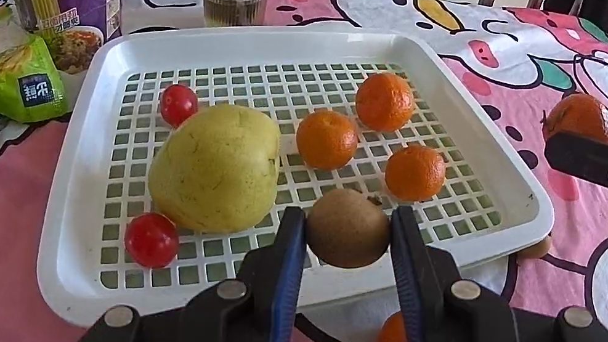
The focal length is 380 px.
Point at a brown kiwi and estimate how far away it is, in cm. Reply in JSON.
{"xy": [347, 228], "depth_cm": 11.2}
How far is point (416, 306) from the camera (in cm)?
7.5
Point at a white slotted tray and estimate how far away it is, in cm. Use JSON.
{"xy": [491, 208], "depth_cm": 25.7}
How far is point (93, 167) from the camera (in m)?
0.209
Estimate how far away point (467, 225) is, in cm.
24.2
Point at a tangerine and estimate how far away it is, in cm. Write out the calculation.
Location: (384, 100)
Endpoints: (385, 72), (385, 132)
Apparent size = 132 - 72 = 60 px
True size ≈ 4.4 cm
Depth = focal length * true size / apparent size = 380 * 4.4 / 60 = 27.9 cm
